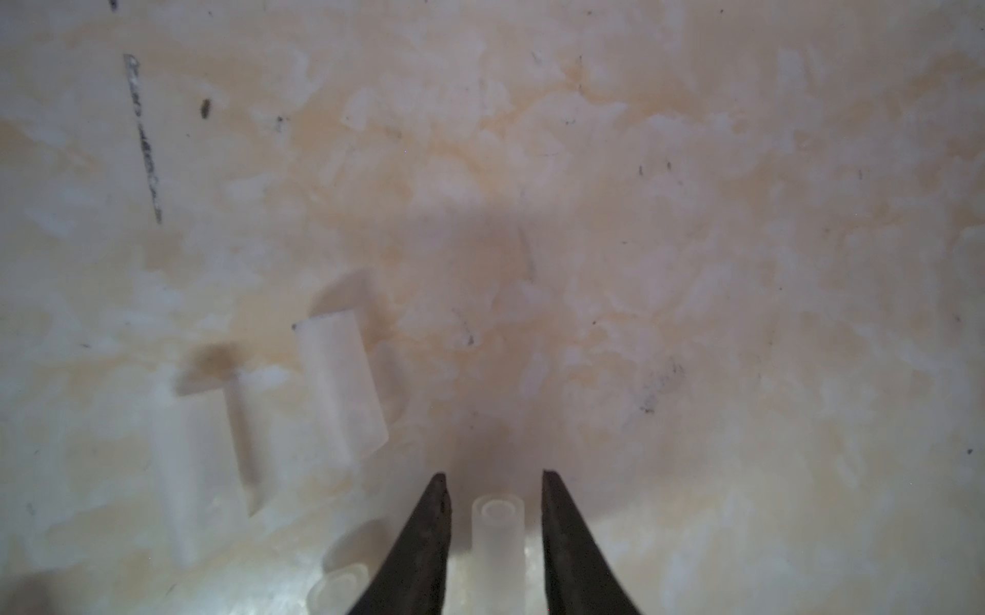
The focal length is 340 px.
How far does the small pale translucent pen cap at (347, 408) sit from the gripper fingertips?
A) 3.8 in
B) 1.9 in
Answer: B
